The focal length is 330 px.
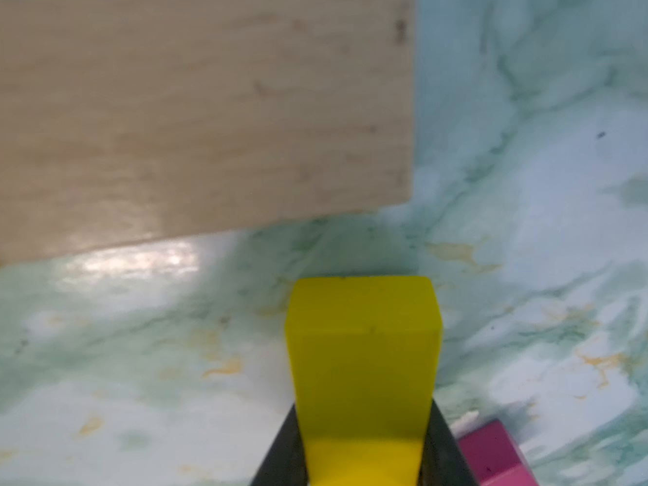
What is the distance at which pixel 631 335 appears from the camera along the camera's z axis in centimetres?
10.2

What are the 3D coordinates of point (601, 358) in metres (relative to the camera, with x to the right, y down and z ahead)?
(0.096, 0.037, 0.107)

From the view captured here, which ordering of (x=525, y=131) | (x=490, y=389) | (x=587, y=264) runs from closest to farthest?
(x=525, y=131) → (x=587, y=264) → (x=490, y=389)

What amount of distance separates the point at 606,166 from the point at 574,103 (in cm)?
1.9

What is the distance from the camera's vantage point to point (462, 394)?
106 millimetres

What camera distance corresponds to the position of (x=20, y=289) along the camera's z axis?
6.9cm

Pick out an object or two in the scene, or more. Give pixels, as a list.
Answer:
- plain wood block (167,108)

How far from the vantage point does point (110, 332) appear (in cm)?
7.6

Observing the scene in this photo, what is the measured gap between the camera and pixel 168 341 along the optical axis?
8.0 cm

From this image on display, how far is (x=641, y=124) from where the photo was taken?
0.064 m

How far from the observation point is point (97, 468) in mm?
101

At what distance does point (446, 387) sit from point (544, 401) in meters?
0.045

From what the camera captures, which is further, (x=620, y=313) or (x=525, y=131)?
(x=620, y=313)

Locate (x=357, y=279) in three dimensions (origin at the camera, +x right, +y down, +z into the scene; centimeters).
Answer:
(0.8, 0.7, 7.1)

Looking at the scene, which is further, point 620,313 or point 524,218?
point 620,313

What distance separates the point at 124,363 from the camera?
82 mm

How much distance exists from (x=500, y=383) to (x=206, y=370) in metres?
0.092

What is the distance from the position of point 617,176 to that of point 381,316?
63 mm
